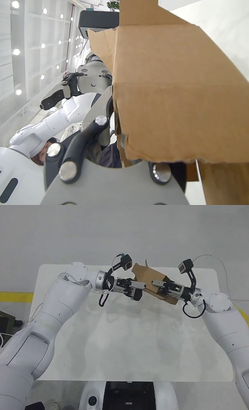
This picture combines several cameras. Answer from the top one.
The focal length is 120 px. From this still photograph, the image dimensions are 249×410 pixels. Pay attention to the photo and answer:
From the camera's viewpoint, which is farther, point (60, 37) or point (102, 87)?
point (60, 37)

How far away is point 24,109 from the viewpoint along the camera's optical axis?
5.21 m

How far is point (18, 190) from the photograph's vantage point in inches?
14.05

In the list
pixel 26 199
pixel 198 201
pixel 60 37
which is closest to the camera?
pixel 198 201

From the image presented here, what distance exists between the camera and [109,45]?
122 mm

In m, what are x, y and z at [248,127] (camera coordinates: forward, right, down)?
(0.060, 0.062, 0.013)

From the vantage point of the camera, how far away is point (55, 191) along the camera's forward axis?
54 millimetres

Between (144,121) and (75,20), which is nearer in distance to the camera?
(144,121)

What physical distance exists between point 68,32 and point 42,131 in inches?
314.07

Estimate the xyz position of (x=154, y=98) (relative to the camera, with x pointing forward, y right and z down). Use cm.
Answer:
(6.9, 1.6, -0.3)

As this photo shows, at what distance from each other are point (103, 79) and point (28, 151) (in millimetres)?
549

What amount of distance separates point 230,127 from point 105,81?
0.595 ft

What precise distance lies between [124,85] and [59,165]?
0.06 meters

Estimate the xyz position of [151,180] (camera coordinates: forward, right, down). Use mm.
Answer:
(60, 12, 35)

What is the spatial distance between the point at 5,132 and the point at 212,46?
20.143ft

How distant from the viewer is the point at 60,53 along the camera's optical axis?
21.425 ft

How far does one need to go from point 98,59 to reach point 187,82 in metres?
0.21

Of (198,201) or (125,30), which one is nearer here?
(125,30)

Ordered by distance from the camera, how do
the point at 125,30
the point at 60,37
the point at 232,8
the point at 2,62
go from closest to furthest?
the point at 125,30
the point at 232,8
the point at 2,62
the point at 60,37

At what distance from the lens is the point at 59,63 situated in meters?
6.62

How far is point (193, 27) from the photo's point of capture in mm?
88

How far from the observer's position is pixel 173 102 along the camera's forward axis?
0.222ft

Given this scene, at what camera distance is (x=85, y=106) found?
18.06 inches
